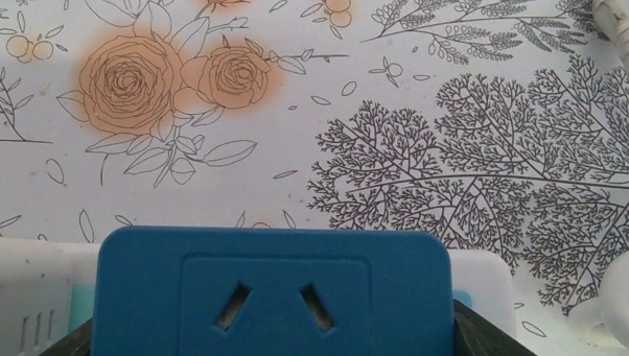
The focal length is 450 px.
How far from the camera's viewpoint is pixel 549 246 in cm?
17.3

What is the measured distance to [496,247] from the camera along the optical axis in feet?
0.56

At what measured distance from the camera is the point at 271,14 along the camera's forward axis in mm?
179

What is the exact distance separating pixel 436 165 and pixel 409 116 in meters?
0.02

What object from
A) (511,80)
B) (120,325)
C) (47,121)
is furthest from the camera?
(511,80)

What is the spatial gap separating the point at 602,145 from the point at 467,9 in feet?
0.24

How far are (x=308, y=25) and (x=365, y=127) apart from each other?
0.05m

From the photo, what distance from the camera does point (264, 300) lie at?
0.230 feet

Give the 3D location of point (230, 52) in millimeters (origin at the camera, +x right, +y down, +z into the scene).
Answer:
(-33, -49, 174)

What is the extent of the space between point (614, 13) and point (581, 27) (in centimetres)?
1.7

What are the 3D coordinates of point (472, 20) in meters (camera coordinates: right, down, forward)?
(0.064, -0.064, 0.188)

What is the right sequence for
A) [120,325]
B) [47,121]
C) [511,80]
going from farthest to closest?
[511,80]
[47,121]
[120,325]

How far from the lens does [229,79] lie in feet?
0.56

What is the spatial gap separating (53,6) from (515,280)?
0.677ft

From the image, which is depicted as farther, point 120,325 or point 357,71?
point 357,71

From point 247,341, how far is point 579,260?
15.0 cm

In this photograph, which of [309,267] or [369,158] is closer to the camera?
[309,267]

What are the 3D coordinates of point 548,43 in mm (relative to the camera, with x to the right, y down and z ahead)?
(93, -54, 190)

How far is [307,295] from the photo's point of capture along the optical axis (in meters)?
0.07

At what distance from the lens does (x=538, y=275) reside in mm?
171

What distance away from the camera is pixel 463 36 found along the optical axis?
0.19 metres

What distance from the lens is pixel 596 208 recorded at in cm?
17.8

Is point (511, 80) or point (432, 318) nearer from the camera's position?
point (432, 318)
